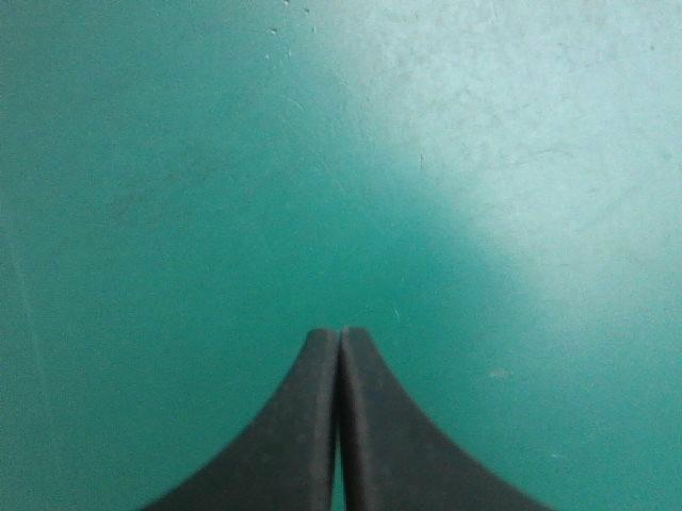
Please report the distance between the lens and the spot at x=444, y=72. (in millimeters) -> 224 millimeters
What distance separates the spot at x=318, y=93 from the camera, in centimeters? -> 23.5 centimeters
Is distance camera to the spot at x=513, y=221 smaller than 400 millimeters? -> Yes
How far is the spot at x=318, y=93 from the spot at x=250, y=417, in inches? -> 6.1 inches
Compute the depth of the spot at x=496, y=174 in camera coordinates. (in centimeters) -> 22.2 centimeters
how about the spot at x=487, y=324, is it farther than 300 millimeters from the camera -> No
